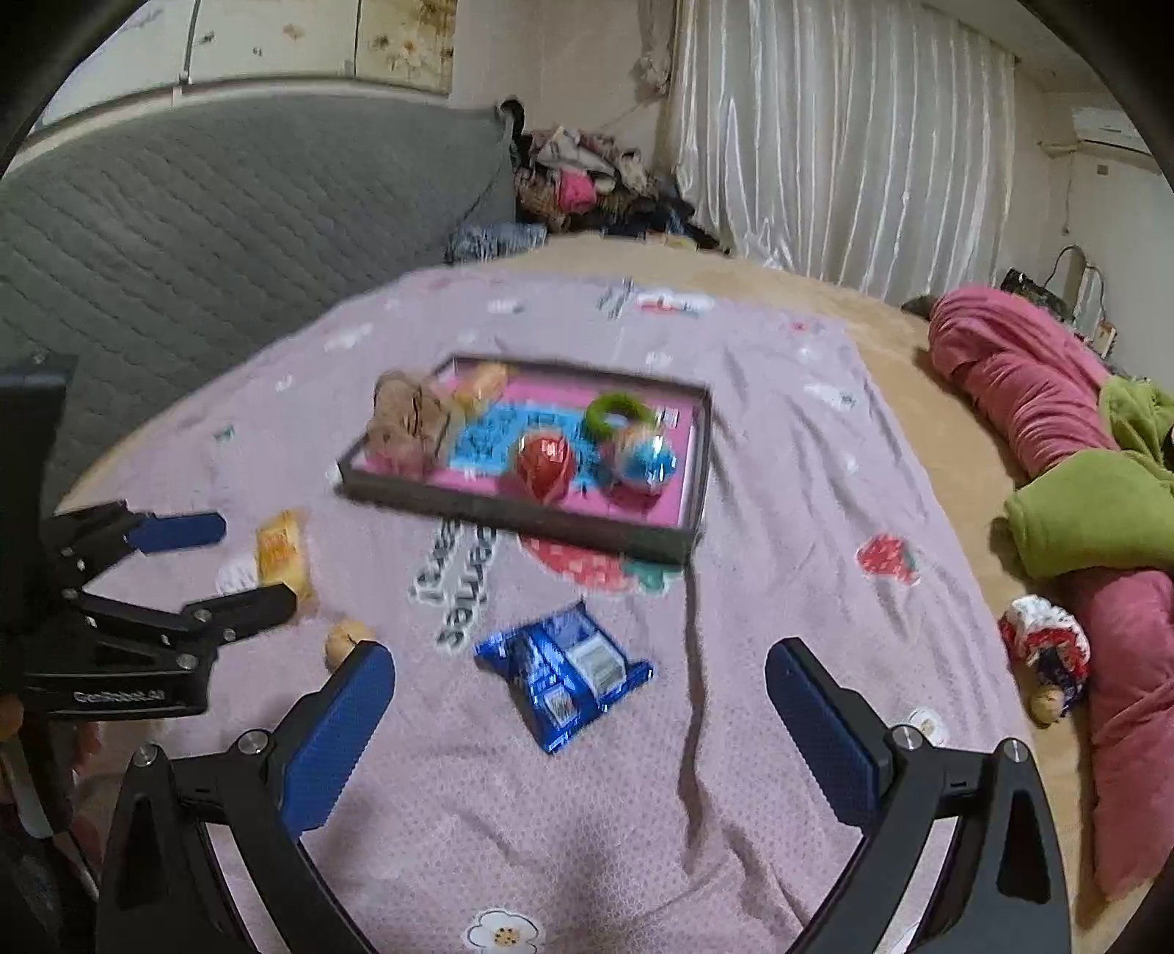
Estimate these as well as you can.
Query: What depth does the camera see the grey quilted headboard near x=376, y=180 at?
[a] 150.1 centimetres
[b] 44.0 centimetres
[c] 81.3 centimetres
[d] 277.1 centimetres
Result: [c] 81.3 centimetres
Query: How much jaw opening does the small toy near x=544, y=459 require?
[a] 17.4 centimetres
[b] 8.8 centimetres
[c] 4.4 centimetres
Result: [c] 4.4 centimetres
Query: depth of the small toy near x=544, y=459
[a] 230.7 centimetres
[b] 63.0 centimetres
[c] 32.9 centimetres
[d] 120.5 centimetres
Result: [c] 32.9 centimetres
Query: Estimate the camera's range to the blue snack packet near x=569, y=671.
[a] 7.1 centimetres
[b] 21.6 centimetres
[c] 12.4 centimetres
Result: [b] 21.6 centimetres
